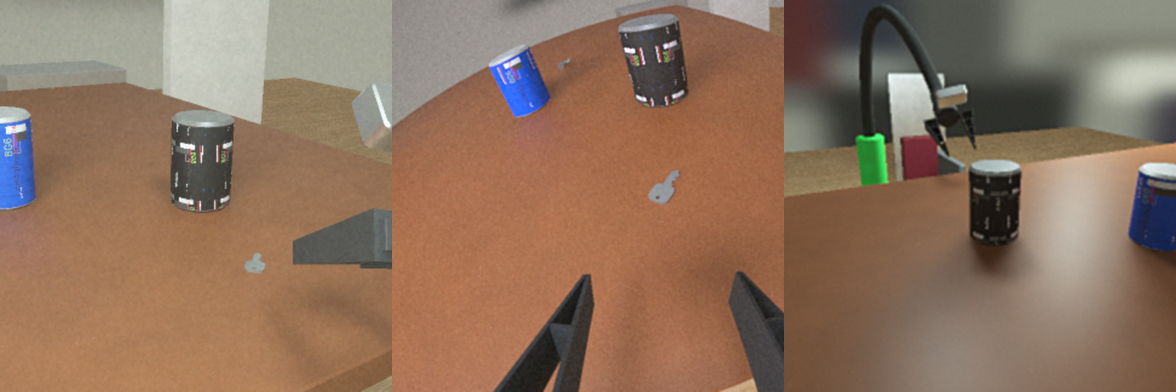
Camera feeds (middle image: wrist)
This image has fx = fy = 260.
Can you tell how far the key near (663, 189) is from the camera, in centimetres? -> 21.8 centimetres
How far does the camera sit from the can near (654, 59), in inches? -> 10.4 inches
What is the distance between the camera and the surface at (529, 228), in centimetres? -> 24.8 centimetres
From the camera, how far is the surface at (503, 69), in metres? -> 0.368 metres
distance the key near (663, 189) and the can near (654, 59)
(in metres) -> 0.157 metres
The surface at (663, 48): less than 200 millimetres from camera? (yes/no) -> no
